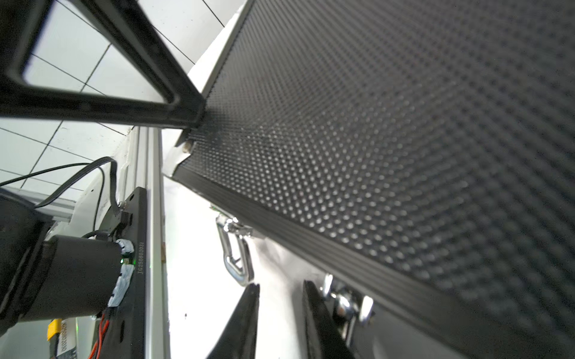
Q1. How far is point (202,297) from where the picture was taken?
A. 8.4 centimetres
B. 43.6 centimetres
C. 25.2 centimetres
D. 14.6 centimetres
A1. D

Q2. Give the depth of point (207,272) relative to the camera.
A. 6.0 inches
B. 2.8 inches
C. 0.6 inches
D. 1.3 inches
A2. A

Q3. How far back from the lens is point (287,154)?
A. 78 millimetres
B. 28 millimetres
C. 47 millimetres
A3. A

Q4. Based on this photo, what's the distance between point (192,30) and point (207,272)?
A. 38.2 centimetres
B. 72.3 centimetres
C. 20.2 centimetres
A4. A

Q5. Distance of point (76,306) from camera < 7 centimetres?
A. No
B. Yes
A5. A

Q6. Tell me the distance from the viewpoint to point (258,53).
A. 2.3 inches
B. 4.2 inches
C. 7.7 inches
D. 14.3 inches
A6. B

